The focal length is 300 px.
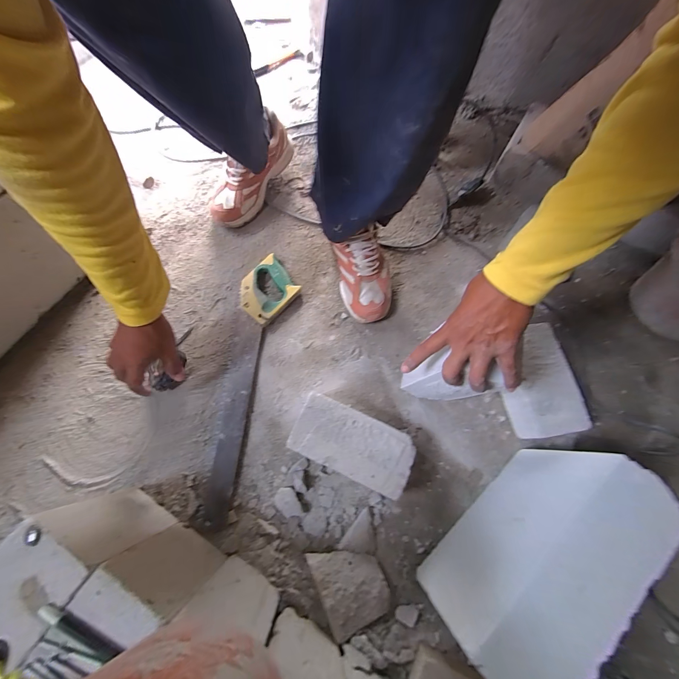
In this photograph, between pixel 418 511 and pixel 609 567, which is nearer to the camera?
pixel 609 567

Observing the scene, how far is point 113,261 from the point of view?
0.352 meters

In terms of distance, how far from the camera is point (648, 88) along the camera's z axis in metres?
0.223

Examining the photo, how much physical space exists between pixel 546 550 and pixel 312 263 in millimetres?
627

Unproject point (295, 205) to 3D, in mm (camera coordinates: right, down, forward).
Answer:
(-109, -334, 748)

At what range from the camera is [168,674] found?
203 millimetres

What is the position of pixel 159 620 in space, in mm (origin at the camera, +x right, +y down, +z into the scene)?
(-184, 288, 307)

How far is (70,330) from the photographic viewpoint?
24.32 inches

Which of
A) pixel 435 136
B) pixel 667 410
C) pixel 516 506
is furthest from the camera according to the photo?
pixel 667 410

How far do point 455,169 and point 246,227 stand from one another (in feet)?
1.920

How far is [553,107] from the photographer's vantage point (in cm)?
66.6

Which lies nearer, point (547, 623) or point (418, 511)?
point (547, 623)

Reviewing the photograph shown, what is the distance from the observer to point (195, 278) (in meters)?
0.672

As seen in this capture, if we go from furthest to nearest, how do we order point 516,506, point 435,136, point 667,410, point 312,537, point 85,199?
point 667,410
point 312,537
point 516,506
point 435,136
point 85,199

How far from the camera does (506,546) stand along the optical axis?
1.275 feet

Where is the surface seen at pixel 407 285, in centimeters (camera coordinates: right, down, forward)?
(15.3, -12.2, 67.0)

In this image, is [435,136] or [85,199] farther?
[435,136]

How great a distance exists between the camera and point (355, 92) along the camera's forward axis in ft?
1.194

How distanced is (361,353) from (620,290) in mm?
619

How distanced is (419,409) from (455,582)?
0.260 meters

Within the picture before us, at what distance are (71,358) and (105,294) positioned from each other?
0.345 m

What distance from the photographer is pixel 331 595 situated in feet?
1.447

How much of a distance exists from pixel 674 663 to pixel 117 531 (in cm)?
84.2
